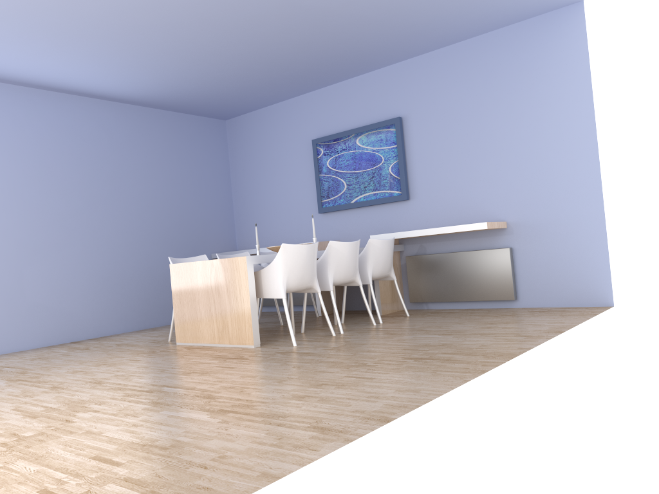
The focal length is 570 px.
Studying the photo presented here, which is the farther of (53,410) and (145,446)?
(53,410)

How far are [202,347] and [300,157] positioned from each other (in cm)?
317

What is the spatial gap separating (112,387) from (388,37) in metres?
3.98

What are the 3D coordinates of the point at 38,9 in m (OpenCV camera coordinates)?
(-2.18, -1.78, 4.28)

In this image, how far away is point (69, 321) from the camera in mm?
6066

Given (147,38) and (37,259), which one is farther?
(37,259)

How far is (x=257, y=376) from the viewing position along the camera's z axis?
3.30 meters

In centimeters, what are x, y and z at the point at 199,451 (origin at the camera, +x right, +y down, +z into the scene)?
(-47, 73, 204)

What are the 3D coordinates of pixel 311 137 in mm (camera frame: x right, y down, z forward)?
(-226, -1347, 7045)

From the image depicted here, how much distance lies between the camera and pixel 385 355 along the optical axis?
361 cm

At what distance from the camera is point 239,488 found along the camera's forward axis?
167 centimetres

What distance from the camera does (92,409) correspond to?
2.85 metres

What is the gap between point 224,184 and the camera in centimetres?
790

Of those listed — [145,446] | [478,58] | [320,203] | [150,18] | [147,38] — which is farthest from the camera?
[320,203]

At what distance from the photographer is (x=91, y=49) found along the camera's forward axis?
5.10 meters

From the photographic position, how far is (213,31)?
4966mm

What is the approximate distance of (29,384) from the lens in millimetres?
3710

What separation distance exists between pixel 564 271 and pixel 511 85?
1.83m

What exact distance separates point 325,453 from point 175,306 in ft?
11.3

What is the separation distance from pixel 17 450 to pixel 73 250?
426 cm

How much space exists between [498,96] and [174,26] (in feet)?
10.0

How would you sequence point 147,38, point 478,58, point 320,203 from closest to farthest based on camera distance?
point 147,38
point 478,58
point 320,203

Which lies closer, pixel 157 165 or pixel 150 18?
pixel 150 18
